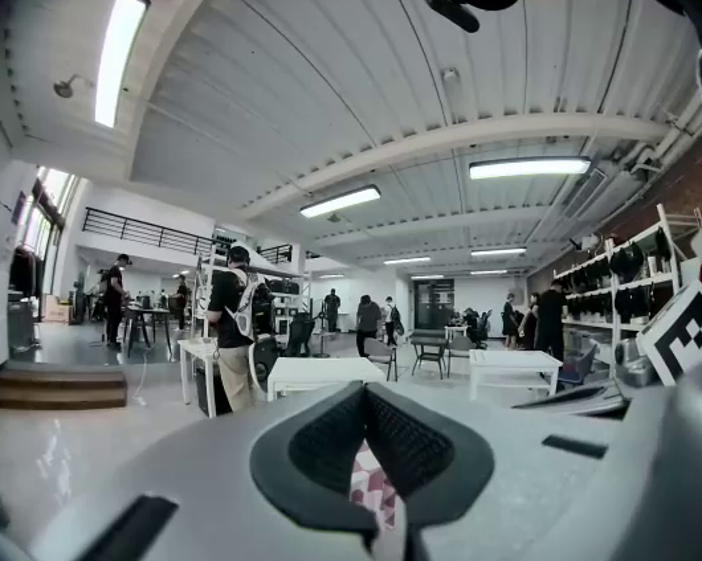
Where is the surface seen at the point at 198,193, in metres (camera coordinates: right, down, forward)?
(-2.426, -1.376, 2.606)

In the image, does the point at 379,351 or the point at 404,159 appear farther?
the point at 379,351

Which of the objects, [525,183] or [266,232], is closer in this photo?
[525,183]

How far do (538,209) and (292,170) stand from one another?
12.866ft

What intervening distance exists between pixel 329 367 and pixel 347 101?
195.8 centimetres

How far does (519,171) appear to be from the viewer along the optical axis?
54.77 inches

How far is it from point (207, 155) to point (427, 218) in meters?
3.57

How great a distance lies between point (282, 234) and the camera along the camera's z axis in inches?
159.75

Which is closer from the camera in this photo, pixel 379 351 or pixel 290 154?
pixel 290 154

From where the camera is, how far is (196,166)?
1992mm

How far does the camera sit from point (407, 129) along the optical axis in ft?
5.29

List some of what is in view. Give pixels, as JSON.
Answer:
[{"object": "checked cloth", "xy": [370, 474]}]

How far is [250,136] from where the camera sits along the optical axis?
170.0 cm

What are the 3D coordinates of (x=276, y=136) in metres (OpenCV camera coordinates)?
(-0.781, -1.476, 1.743)

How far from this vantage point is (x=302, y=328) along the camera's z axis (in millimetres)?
3105

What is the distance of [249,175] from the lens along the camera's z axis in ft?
7.74

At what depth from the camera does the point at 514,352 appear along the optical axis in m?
1.62

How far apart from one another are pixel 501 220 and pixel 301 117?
3.39 metres
